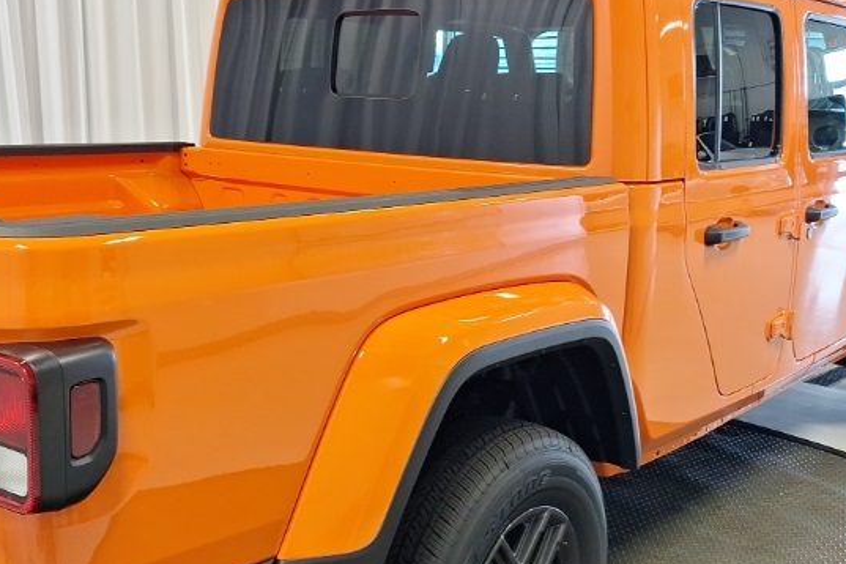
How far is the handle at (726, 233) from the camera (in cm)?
310.7
